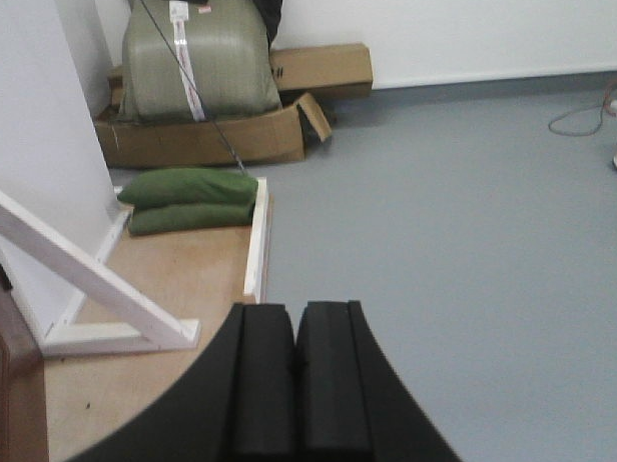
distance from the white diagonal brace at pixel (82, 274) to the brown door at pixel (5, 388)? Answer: 28.6 cm
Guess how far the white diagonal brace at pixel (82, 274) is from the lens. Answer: 114.9 cm
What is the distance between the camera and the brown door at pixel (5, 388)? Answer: 95.2 cm
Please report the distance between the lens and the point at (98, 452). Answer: 7.9 cm
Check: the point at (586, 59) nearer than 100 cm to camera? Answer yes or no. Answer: no
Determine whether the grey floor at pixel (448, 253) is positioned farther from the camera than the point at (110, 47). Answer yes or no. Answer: no
